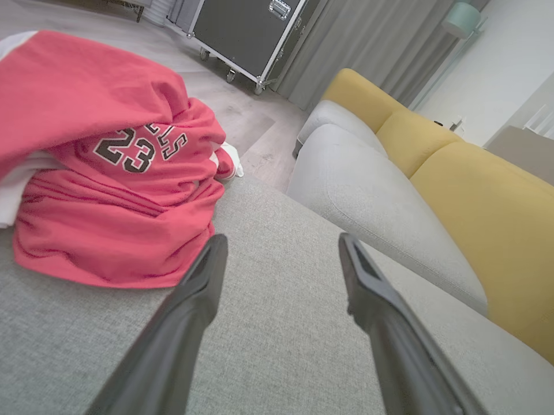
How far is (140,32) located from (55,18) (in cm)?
79.6

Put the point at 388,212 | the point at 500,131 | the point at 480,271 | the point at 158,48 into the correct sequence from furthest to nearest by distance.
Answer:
the point at 158,48
the point at 500,131
the point at 480,271
the point at 388,212

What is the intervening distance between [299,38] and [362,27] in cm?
75.3

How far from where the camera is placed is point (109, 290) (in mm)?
177

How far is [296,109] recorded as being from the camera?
3.206m

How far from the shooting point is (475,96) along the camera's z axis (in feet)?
6.966

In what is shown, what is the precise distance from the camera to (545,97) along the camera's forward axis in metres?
1.539

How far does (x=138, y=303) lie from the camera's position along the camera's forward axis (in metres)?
0.181

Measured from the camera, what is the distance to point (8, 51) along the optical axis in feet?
0.634

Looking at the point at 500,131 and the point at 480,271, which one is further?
the point at 500,131

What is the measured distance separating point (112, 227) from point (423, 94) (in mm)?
3753

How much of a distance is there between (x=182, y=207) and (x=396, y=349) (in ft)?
0.631

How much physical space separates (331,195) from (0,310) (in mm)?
615

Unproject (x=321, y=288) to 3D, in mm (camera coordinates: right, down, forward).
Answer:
(46, 83, 285)

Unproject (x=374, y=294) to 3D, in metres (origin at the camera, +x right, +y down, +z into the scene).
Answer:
(0.027, 0.024, 0.075)

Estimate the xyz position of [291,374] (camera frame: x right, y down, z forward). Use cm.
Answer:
(1.1, 12.0, 19.5)

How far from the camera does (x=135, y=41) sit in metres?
1.976

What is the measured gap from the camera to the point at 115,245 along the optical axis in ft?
0.588

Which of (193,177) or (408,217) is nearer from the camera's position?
(193,177)

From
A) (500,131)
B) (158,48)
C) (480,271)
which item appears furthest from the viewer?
(158,48)

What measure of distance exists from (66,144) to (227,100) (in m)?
2.021

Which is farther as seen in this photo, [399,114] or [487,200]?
[399,114]

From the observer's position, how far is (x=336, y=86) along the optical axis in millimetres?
2686
